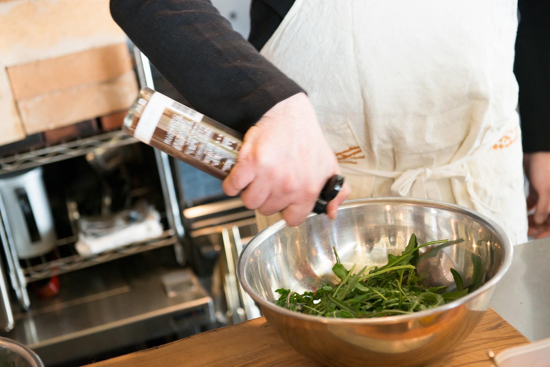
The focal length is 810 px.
Input: Would the glass spice grinder at <196, 138> make it through a 3cm-wide passage? Yes or no?
Output: No
Input: Along the viewing direction, how far away is the green leaves in bowl at <374, 290>? Reply in plain English.
Output: About 86.0cm.
Input: How far from the camera would you say the white cloth at <121, 235> is? Reply in plain English.
Output: Looks like 170.4cm.
Input: How long is the glass spice grinder at <196, 138>? Reply in plain English.
Output: I'd say 24.2cm.
Input: Sanity check: how long is the green leaves in bowl at <374, 290> really? Reply in plain English.
Output: 21.9cm.
Input: Estimate the camera's range to the glass spice grinder at <196, 138>. Reply in plain English.
Output: It's 87.8cm away.
